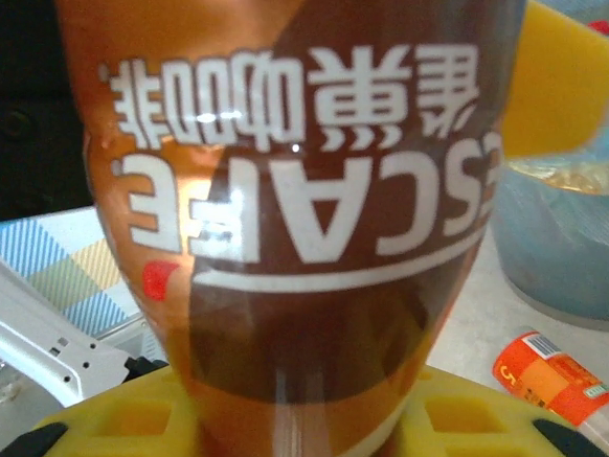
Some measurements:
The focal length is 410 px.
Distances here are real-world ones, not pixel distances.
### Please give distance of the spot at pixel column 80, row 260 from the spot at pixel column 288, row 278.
It comes to 71.6 cm.

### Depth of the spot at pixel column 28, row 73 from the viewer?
I'd estimate 7.2 cm.

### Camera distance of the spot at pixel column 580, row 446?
Close to 5.8 cm.

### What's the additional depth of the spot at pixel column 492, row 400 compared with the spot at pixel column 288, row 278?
2.3 cm farther.

